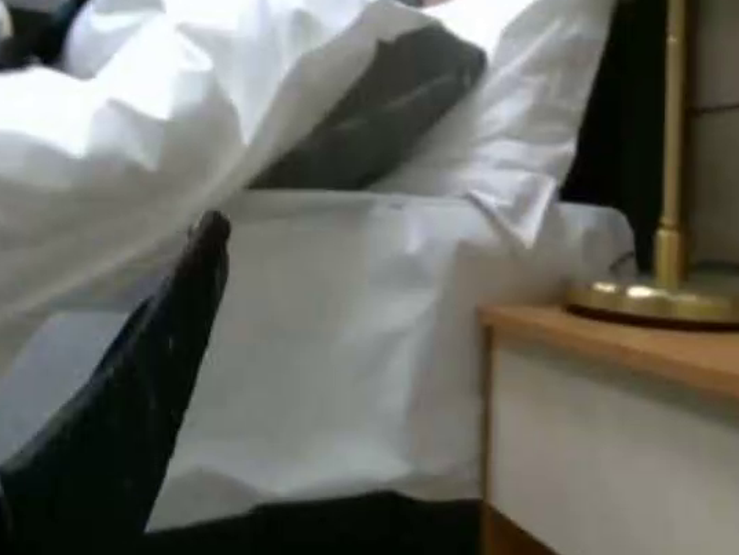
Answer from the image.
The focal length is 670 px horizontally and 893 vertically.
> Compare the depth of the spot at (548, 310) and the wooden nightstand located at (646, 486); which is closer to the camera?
In the depth comparison of the spot at (548, 310) and the wooden nightstand located at (646, 486), the closer one is the wooden nightstand located at (646, 486).
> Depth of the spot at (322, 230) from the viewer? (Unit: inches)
The distance between the lens and the spot at (322, 230) is 24.6 inches.
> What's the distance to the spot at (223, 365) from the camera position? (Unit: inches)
The spot at (223, 365) lies at roughly 22.6 inches from the camera.
